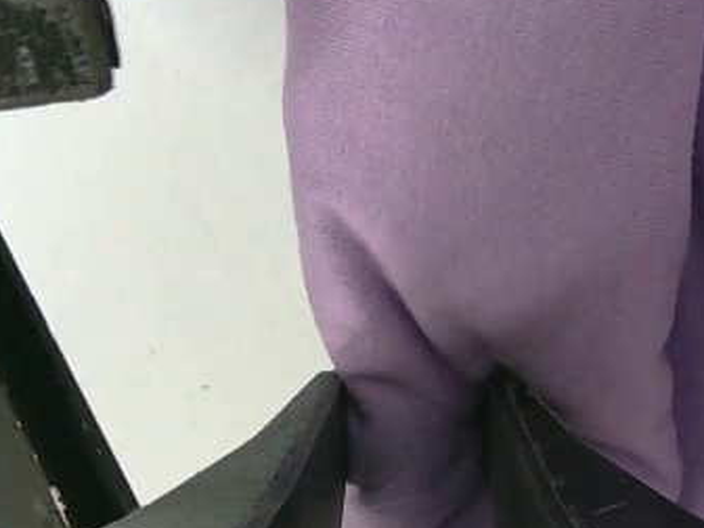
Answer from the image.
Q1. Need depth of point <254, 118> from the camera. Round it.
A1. 0.21 m

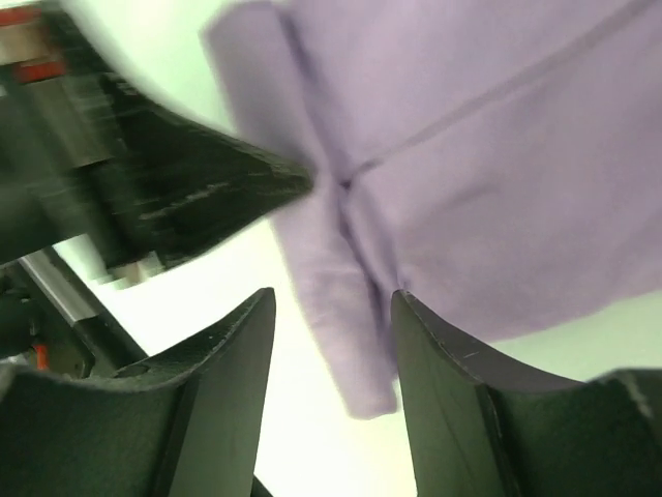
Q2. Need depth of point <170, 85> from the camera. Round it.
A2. 0.30 m

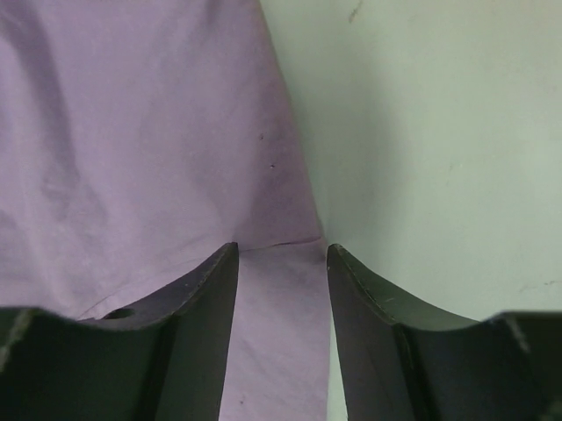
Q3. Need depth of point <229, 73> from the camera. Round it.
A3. 0.14 m

